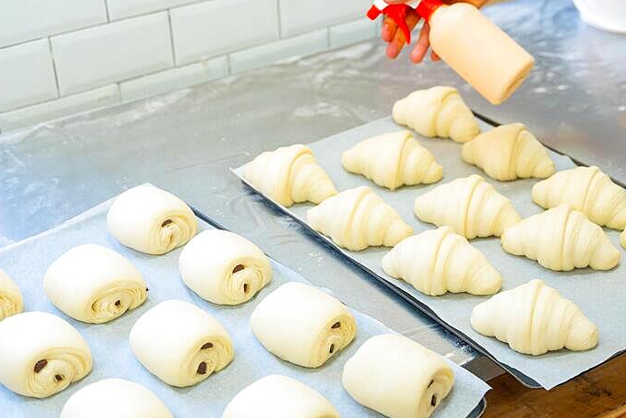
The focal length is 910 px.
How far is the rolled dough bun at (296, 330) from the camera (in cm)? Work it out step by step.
Edges: (270, 292), (334, 356)
Real size ≈ 13.0 cm
Size in pixels = √((334 − 270)² + (356 − 292)²) = 91 px
Depth = focal length × real size / size in pixels = 910 × 13.0 / 91 = 130.0 cm
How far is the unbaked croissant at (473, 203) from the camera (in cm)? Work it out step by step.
Edges: (429, 190), (516, 223)
Real size ≈ 16.0 cm
Size in pixels = √((516 − 429)² + (223 − 190)²) = 93 px
Depth = focal length × real size / size in pixels = 910 × 16.0 / 93 = 156.6 cm
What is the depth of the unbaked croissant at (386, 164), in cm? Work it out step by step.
Edges: (342, 167), (432, 154)
Real size ≈ 17.1 cm
Size in pixels = √((432 − 342)² + (167 − 154)²) = 91 px
Depth = focal length × real size / size in pixels = 910 × 17.1 / 91 = 171.0 cm
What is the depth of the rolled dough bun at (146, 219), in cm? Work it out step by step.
Edges: (106, 219), (197, 219)
Real size ≈ 15.4 cm
Size in pixels = 197 − 106 = 91 px
Depth = focal length × real size / size in pixels = 910 × 15.4 / 91 = 154.0 cm
